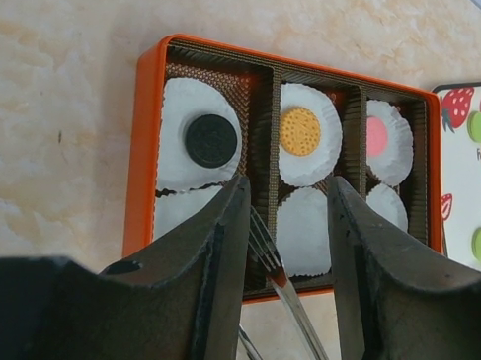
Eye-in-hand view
Which side of the pink cookie at (375, 135), right or left as the camera sees it, would you poke so that it slides farther from the orange cookie at (299, 130)? -> Left.
Shove the pink cookie at (375, 135) away from the black cookie at (211, 140): does it go right or left in this picture? -> Right.
After a horizontal mirror of the image, is the orange cookie at (299, 130) found to the left or right of the black cookie at (211, 140)? -> Left.
